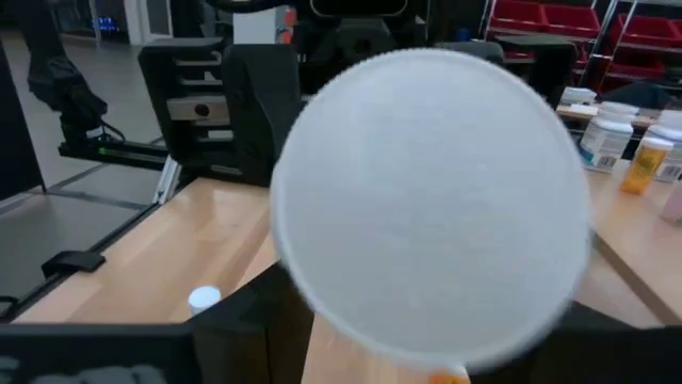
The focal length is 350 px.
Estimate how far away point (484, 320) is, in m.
0.05
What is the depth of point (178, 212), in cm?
52.7
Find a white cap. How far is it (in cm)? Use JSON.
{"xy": [205, 297], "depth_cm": 29.8}
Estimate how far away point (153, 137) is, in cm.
291.5
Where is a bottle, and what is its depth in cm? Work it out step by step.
Position in the image: (654, 148)
Opposite edges: (633, 192), (659, 139)
Span in pixels = sqrt((659 - 633)^2 + (192 - 139)^2) = 59 px
Real span ≈ 6.2 cm
Depth = focal length * real span / span in pixels = 350 * 6.2 / 59 = 36.8 cm
